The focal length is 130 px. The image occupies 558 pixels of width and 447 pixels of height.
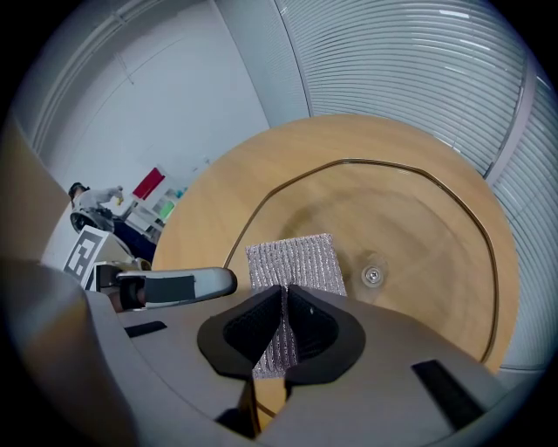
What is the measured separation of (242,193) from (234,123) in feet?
6.043

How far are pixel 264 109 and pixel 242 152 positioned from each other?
154.4cm

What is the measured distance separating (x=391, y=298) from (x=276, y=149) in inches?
17.33

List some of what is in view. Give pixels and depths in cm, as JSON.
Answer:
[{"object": "silvery scrubbing cloth", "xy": [295, 265], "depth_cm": 12.2}]

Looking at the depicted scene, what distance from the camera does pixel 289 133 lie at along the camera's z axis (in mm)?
436

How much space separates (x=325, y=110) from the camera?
66.4 centimetres

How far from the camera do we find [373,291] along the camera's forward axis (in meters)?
0.130

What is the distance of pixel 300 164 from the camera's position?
0.302 meters

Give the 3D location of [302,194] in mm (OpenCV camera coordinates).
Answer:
(34, -54, 246)

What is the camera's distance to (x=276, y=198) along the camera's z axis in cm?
25.8

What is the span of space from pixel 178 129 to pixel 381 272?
2.280 m

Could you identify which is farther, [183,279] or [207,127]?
[207,127]

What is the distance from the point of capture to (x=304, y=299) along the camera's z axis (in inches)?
3.14

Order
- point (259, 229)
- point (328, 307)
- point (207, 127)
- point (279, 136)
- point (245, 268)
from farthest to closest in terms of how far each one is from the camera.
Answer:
point (207, 127), point (279, 136), point (259, 229), point (245, 268), point (328, 307)

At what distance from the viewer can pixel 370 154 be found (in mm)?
260

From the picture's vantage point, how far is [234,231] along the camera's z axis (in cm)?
24.2

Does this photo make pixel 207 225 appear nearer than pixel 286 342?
No

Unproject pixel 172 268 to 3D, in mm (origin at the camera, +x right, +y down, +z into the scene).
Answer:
(-256, 104, 239)
